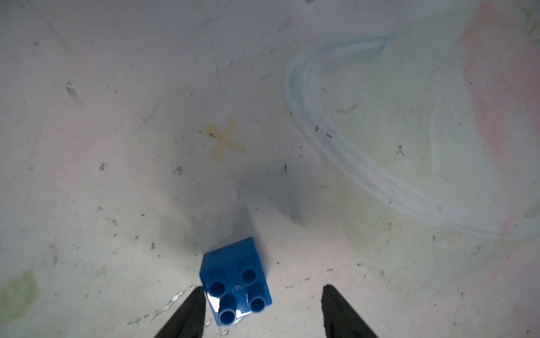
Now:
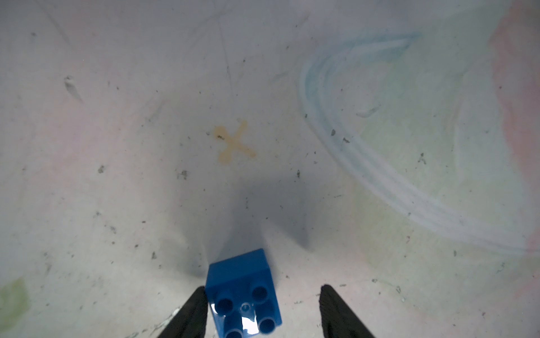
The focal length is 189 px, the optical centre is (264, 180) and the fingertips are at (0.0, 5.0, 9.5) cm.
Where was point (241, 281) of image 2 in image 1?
[232, 265]
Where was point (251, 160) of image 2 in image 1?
[241, 155]
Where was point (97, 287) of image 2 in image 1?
[101, 276]
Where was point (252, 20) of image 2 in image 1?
[239, 25]
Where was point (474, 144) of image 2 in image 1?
[448, 136]
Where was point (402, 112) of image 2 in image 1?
[380, 108]
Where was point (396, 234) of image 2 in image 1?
[378, 221]
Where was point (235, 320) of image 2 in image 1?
[228, 301]
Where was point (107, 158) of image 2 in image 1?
[107, 156]
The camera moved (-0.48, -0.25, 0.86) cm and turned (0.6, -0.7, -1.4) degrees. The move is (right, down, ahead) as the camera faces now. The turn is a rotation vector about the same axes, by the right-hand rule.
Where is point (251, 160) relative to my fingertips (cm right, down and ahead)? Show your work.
Same point in image 1: (241, 155)
Lens distortion: small
Without the rotation = (241, 155) rotated by (-0.6, 0.7, 1.4) degrees = (244, 157)
Disparity in x = 244 - 251 = -7 px, too small to triangulate
Estimated depth ≈ 10.1 cm
Right of the camera = (x - centre x) × depth / focal length = (251 - 264) × 10.1 / 189 = -0.7 cm
Down from the camera = (y - centre y) × depth / focal length = (160 - 180) × 10.1 / 189 = -1.1 cm
From the fingertips = (right, down, depth) - fingertips = (-0.7, -1.1, 10.1) - (0.0, 5.0, 9.5) = (-0.7, -6.1, 0.6) cm
If I closed now, would that point be between the fingertips? no
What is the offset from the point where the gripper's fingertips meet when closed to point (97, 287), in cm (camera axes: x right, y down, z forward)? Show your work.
Same point in image 1: (101, 276)
Lens distortion: small
Without the rotation = (101, 276) rotated by (-0.6, 0.7, 1.4) degrees = (102, 274)
Disparity in y = 274 - 287 = -13 px
Pixels from centre = 274 - 180 = 94 px
Depth = (focal length × move down - pixels from centre × move ahead) / disparity = (189 × (-0.25) - 94 × 0.86) / (-13) = (-47.25 - 80.84) / (-13) = -128.09 / (-13) = 9.9 cm
Right of the camera ≈ -8.7 cm
Down from the camera ≈ 5.2 cm
From the fingertips = (right, down, depth) - fingertips = (-8.7, 5.2, 9.9) - (0.0, 5.0, 9.5) = (-8.7, 0.2, 0.4) cm
If I closed now, would that point be between the fingertips? no
